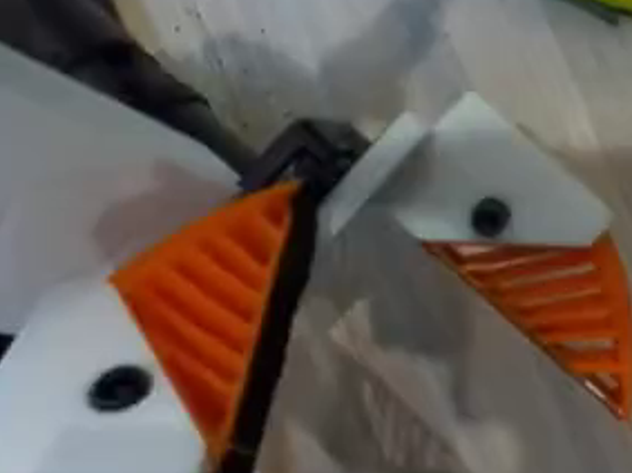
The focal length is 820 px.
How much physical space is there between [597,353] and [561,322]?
0.014 meters

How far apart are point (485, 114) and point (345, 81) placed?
0.658 ft

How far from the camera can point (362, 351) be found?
0.412 meters

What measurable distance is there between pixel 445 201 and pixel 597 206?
0.132 feet

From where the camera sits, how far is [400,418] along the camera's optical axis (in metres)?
0.409

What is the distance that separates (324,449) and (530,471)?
102 mm

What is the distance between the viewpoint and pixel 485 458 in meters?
0.399

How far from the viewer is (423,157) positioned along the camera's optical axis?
0.213 meters

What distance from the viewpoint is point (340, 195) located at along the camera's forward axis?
0.685 ft

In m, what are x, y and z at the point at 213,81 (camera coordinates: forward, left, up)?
(0.421, 0.050, 0.078)

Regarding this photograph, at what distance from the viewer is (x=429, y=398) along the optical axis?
404mm

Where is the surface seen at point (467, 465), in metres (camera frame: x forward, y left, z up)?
(0.402, -0.074, -0.112)

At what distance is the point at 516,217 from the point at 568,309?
32mm

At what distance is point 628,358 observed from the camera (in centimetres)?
22.0

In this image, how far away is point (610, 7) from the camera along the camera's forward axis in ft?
1.146

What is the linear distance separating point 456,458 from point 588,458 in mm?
64

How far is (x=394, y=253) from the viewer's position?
40.3 centimetres

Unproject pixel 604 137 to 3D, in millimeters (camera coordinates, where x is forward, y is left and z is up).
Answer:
(367, -135, 47)
